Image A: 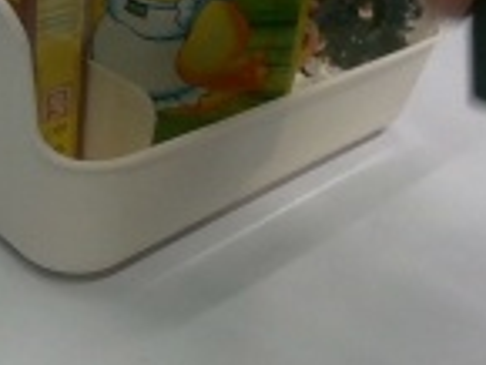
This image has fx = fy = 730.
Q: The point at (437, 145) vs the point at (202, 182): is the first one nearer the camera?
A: No.
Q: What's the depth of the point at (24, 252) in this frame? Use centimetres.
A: 22.7 cm.
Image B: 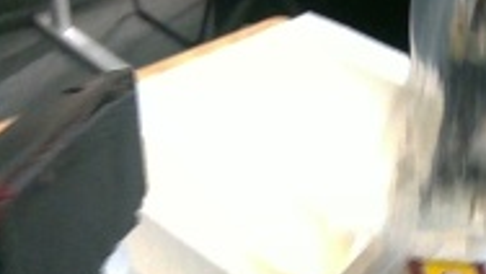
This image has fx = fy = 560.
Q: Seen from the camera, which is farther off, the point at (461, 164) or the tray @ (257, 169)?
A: The tray @ (257, 169).
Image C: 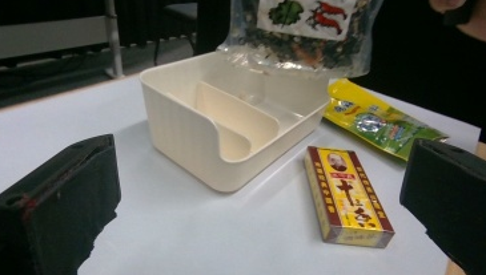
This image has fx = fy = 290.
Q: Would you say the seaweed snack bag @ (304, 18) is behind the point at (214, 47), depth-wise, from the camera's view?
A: No.
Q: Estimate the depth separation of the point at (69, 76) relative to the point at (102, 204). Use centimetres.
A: 173.3 cm.
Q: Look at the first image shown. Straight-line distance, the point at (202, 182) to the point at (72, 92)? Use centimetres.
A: 5.3 cm.
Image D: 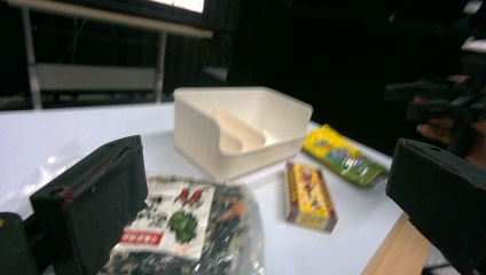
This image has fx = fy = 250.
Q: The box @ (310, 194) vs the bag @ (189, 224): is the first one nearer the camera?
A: No.
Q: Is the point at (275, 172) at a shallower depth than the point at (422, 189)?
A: No.
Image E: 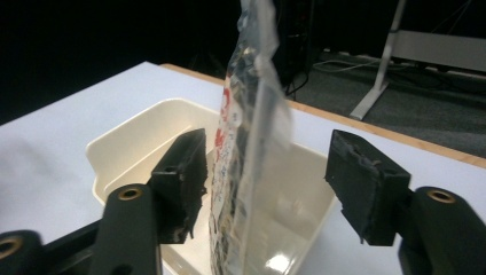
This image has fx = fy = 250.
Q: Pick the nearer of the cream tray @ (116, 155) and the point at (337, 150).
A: The point at (337, 150).
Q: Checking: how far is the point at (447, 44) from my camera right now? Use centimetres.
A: 126.7 cm.
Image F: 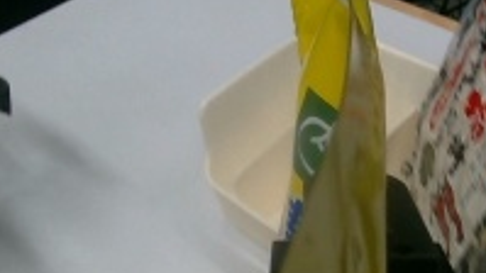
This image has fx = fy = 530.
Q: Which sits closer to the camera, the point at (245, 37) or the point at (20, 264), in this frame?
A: The point at (20, 264).
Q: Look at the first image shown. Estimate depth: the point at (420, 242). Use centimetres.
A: 29.1 cm.
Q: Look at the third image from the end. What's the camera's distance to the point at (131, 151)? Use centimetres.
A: 7.7 cm.
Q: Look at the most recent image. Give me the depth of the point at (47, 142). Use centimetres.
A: 47.5 cm.
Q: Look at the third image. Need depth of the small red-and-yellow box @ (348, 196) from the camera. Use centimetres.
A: 28.6 cm.
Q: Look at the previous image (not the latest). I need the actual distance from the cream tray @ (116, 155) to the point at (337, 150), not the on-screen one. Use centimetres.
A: 26.4 cm.
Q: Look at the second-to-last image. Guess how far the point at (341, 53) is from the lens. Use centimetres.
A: 207.1 cm.
